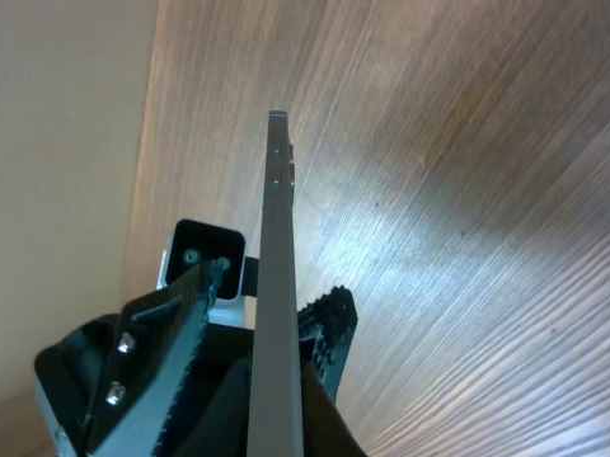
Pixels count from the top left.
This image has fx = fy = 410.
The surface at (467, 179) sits 343mm from the camera.
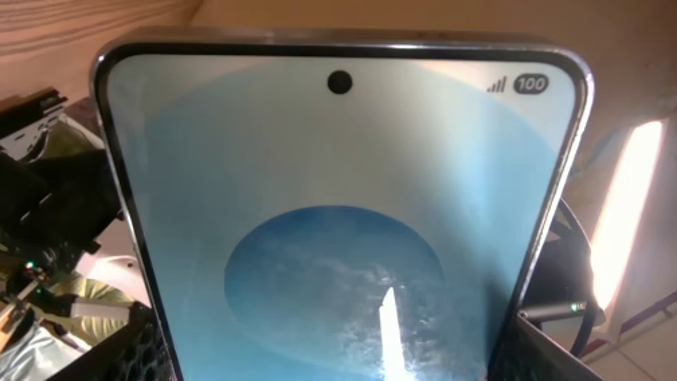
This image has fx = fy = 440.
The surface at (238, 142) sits 63mm from the camera.
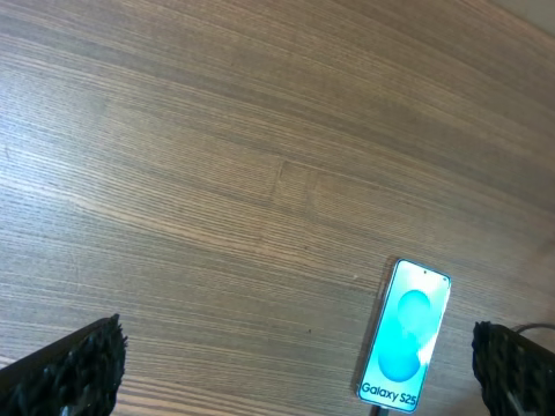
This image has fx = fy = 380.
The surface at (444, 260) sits 402mm from the camera.
